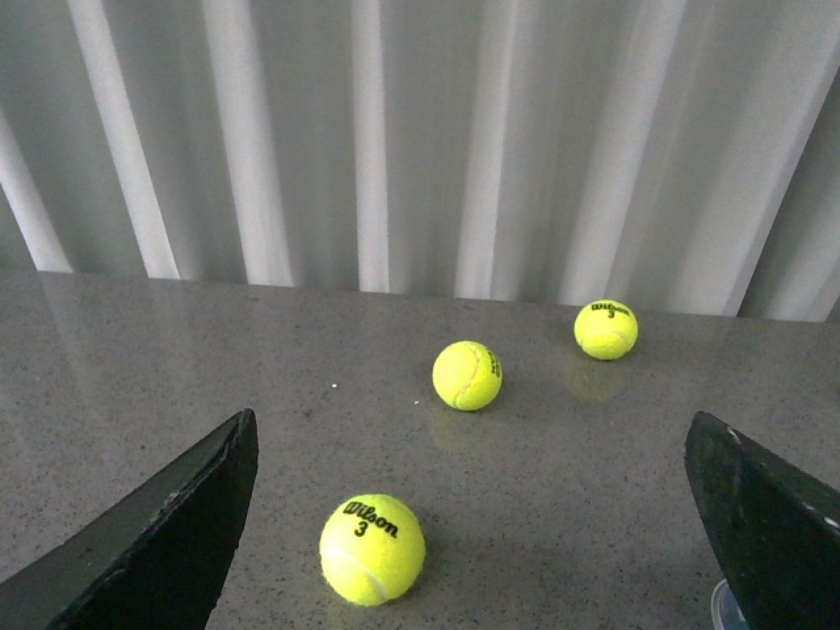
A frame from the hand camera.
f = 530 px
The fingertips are 26.0 centimeters off the work surface.
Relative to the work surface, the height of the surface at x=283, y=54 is 28.6 centimeters.
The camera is 32.9 centimeters above the work surface.
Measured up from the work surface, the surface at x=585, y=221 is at 12.0 centimeters.
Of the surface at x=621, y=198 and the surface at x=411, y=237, the surface at x=621, y=198 is higher.
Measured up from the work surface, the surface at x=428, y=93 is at 25.5 centimeters.
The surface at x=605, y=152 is 20.4 centimeters above the work surface.
